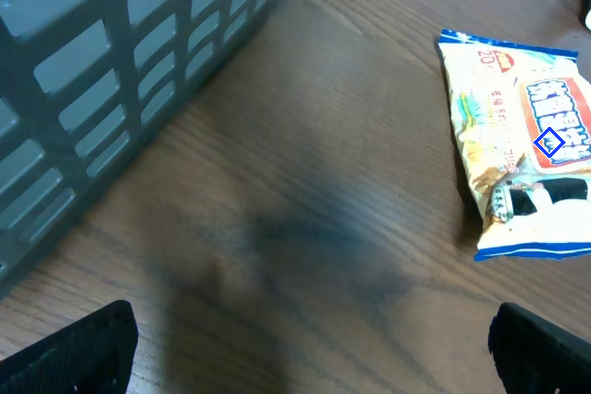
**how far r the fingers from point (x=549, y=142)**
23.6 centimetres

